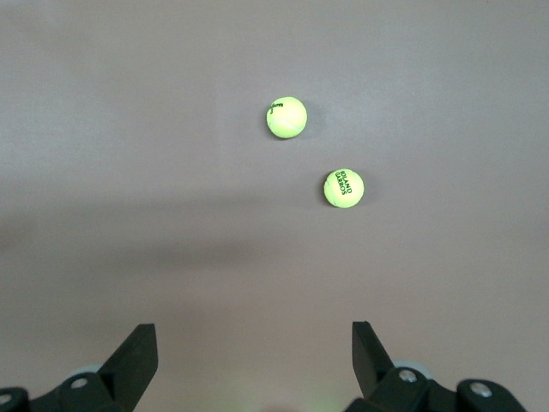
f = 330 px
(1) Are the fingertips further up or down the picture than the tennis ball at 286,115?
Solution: Down.
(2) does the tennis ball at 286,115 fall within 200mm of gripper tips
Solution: No.
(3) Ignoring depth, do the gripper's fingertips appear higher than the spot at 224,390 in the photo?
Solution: Yes.
